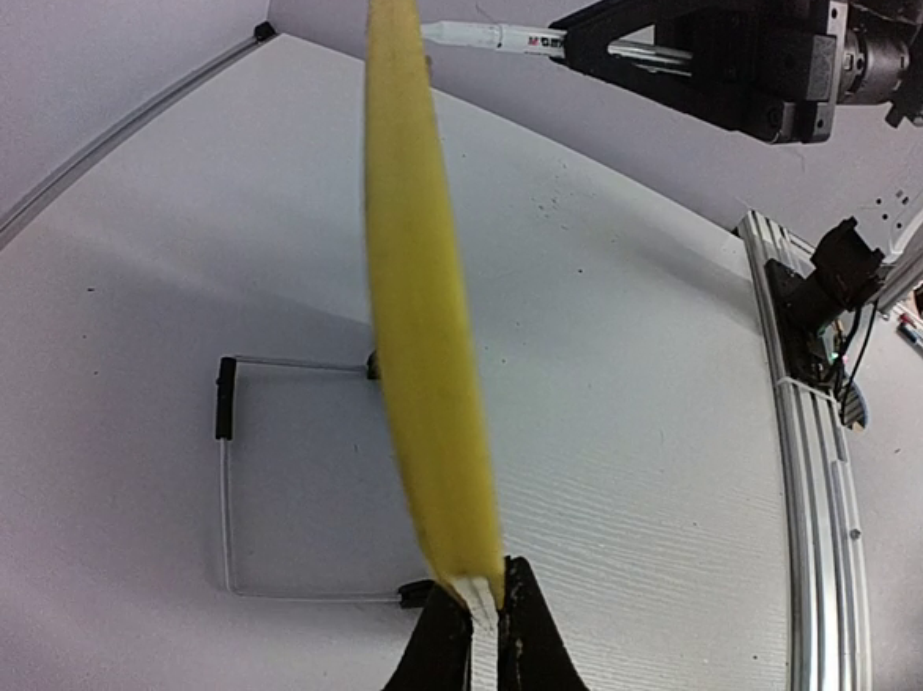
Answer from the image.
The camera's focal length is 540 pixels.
(1) Is the claim 'the whiteboard near (208, 243) is not on the right side of the photo' correct?
Solution: yes
(2) Which thirds line would the whiteboard near (208, 243) have to cross the centre of the frame to reach: right or left?
Solution: right
